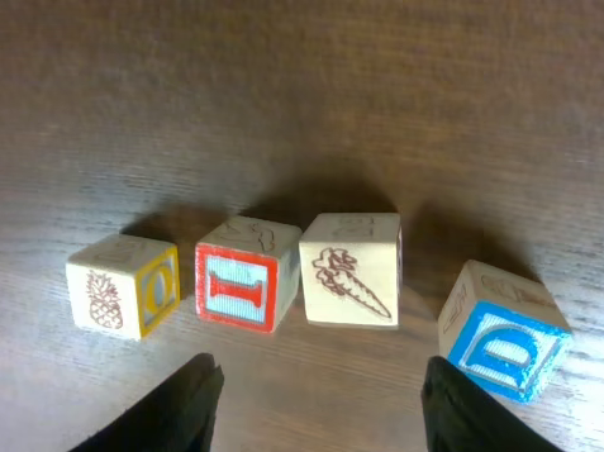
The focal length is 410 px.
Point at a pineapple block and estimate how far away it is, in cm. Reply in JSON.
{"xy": [123, 270], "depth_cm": 15.1}
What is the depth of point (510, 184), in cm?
13.8
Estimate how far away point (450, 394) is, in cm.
7.6
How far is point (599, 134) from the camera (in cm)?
12.7
